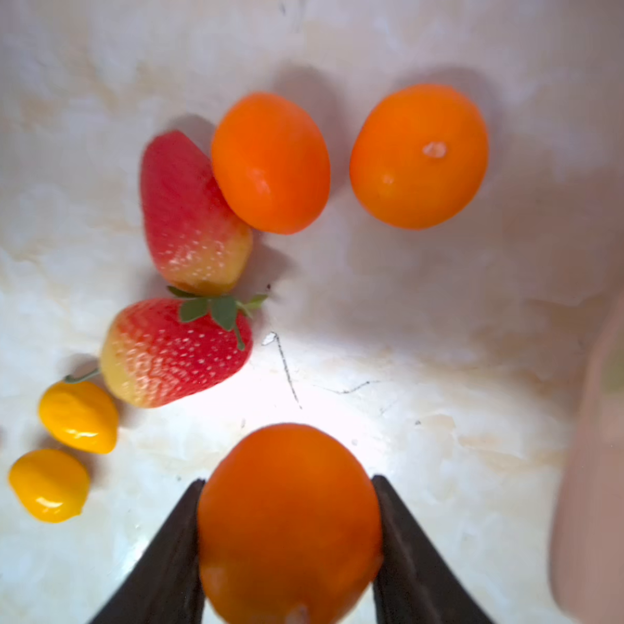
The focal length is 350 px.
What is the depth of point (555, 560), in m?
0.15
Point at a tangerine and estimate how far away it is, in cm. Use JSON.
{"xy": [422, 146], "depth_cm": 10.8}
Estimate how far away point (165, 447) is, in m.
0.17
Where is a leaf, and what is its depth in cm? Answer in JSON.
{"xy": [193, 308], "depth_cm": 12.3}
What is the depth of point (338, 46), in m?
0.13
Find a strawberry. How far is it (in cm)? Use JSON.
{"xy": [200, 241], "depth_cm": 12.3}
